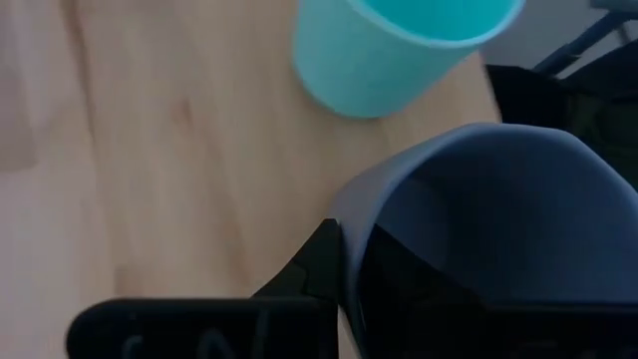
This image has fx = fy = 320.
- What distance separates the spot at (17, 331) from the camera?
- 264 mm
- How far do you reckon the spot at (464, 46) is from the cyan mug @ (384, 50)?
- 30 mm
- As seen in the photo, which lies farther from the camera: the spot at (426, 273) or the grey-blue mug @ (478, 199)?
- The grey-blue mug @ (478, 199)
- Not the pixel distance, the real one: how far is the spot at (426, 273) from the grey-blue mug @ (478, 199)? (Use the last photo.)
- 88 mm
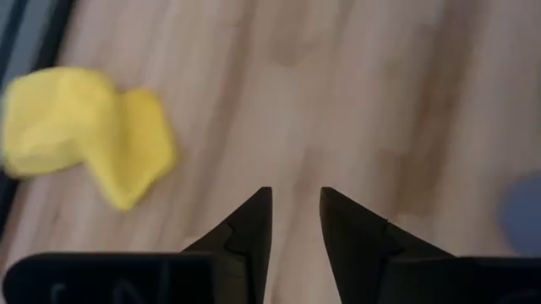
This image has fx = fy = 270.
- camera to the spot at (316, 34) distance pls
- 393 mm
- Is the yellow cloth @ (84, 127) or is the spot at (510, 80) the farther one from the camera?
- The spot at (510, 80)
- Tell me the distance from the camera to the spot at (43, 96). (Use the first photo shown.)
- 298 mm
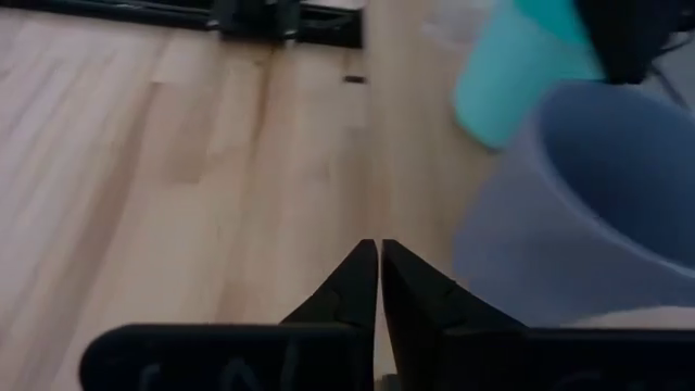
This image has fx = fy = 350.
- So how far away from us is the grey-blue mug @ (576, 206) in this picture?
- 124 mm
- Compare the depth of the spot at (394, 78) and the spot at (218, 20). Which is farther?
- The spot at (218, 20)
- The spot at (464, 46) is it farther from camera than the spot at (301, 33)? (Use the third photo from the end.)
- No
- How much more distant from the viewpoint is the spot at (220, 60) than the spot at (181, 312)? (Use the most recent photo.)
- 184 mm
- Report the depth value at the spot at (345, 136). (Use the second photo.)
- 382 mm
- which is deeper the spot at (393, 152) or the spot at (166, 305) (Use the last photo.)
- The spot at (166, 305)
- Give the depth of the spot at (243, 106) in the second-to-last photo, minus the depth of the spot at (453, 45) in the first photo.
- 267 mm
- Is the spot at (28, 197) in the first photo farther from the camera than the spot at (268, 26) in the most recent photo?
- No
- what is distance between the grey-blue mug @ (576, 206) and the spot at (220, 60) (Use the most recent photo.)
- 490 mm
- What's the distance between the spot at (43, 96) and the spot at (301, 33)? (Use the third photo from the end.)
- 283 mm
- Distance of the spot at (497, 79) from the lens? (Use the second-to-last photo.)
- 386 mm
